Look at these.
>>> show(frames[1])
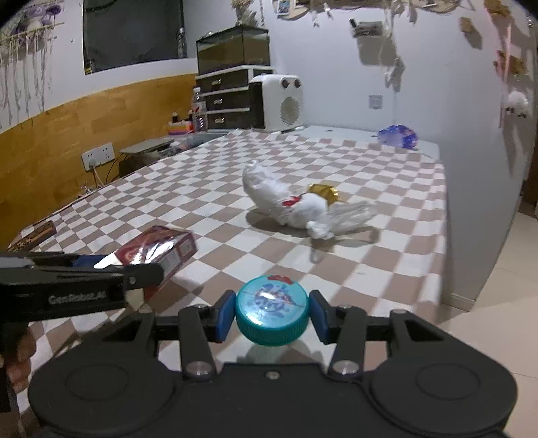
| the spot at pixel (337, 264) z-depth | 25.7 centimetres |
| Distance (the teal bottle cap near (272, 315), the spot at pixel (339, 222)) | 19.4 centimetres |
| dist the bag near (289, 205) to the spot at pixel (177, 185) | 30.4 centimetres |
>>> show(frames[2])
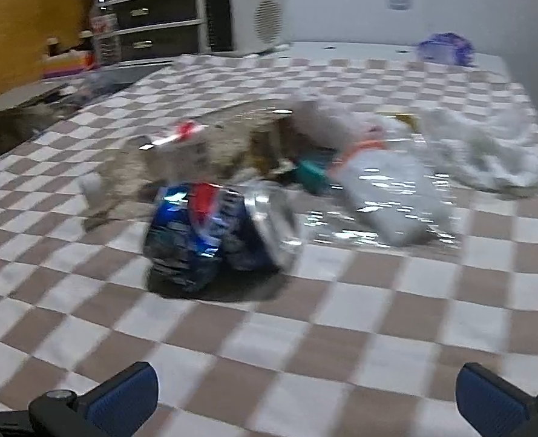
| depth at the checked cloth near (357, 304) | 27.3 centimetres |
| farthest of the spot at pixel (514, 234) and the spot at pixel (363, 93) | the spot at pixel (363, 93) |
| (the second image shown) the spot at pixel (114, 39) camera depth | 113.0 centimetres |
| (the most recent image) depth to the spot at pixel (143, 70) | 108.6 centimetres |
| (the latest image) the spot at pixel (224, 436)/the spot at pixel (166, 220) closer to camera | the spot at pixel (224, 436) |
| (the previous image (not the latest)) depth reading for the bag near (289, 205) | 30.4 centimetres |
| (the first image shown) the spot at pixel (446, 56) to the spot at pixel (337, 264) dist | 91.6 centimetres |
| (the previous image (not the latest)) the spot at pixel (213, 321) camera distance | 9.8 centimetres |
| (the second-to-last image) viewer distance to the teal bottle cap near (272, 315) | 11.8 centimetres |
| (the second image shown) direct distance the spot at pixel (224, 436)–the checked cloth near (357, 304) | 11.9 centimetres |
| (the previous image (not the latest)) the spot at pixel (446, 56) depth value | 56.2 centimetres |
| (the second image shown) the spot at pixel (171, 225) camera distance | 29.7 centimetres |
